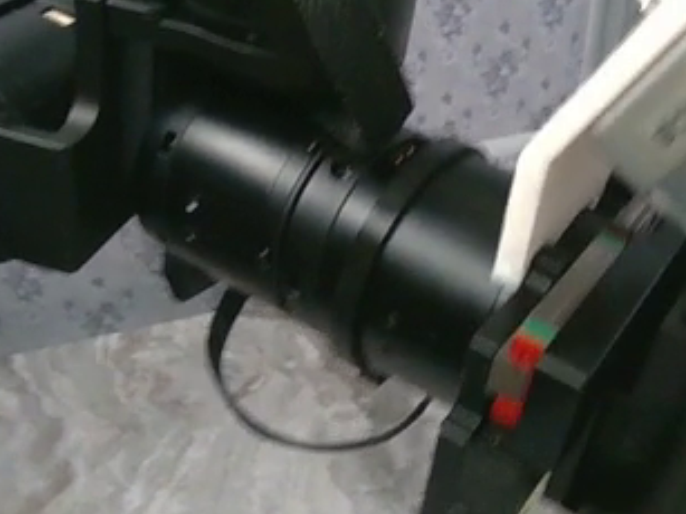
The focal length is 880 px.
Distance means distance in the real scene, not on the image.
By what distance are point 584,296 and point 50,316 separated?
708 mm

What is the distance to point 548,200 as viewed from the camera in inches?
6.00

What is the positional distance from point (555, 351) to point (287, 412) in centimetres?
53.4

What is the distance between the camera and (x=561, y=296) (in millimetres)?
155

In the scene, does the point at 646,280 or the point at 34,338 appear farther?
the point at 34,338

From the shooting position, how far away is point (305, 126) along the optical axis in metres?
0.20

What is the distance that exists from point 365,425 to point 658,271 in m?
0.51

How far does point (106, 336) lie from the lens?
2.442ft

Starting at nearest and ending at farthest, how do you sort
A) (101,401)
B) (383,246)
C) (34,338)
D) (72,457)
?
(383,246), (72,457), (101,401), (34,338)

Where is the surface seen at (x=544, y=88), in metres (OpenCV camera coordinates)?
(0.207, -0.174, 0.887)

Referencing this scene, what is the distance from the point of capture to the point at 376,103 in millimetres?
181

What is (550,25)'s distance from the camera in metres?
0.85

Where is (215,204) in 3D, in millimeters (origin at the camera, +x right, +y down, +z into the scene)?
(-30, -12, 205)

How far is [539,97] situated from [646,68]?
79.3cm

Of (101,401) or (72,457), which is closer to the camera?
(72,457)

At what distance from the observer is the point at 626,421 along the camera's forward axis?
170 mm

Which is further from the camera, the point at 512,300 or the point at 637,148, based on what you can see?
the point at 512,300

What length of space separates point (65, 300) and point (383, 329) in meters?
0.65

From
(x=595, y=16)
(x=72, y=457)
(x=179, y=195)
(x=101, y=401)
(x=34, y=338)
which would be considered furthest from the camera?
(x=595, y=16)

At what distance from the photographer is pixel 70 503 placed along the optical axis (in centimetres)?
58.3

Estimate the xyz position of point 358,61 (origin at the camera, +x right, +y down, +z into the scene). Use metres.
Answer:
(0.003, -0.039, 0.174)

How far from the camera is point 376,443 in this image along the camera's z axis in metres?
0.62

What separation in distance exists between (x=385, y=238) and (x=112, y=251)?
0.64m
